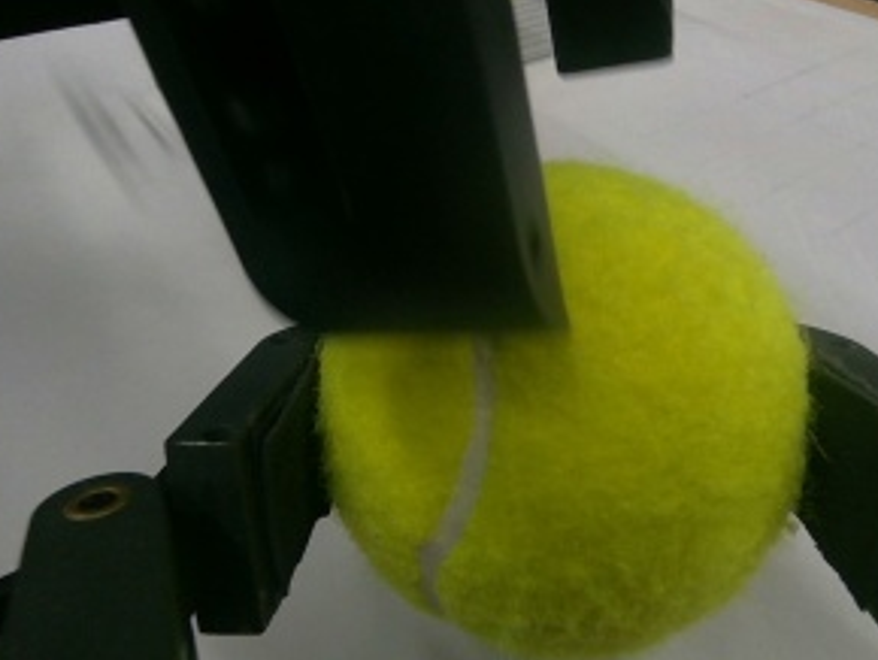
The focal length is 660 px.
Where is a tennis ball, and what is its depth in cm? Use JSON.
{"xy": [564, 464], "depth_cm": 5.7}
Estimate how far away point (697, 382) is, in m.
0.058
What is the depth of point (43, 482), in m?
0.153
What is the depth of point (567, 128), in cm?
28.2
